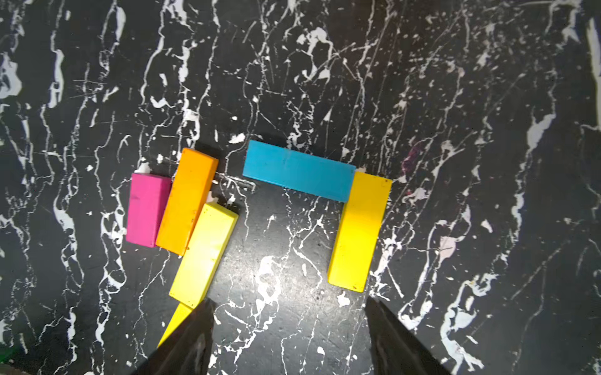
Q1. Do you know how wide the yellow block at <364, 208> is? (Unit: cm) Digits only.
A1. 3

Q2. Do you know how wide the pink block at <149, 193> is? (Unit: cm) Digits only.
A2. 3

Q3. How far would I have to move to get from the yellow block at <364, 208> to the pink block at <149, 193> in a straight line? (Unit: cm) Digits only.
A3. 19

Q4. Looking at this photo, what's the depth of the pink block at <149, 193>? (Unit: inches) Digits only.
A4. 7

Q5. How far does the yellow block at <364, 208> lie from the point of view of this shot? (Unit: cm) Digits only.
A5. 17

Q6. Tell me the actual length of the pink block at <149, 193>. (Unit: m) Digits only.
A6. 0.06

